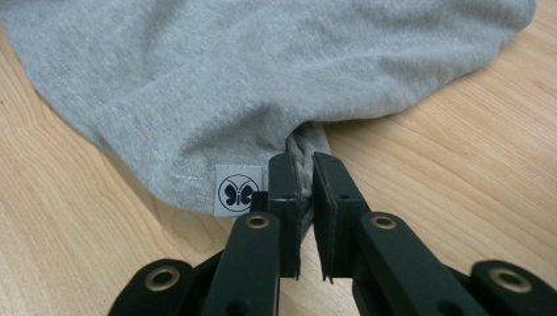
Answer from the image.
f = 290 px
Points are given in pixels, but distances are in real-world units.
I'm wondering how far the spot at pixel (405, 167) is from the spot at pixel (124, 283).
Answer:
It comes to 6.0 inches.
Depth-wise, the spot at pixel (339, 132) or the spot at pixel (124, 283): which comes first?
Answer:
That would be the spot at pixel (124, 283).
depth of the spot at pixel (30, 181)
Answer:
It's roughly 5.7 inches from the lens.
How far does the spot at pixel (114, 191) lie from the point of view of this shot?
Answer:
Depth: 5.7 inches.
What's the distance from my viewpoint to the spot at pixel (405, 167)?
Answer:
Somewhere near 6.3 inches.
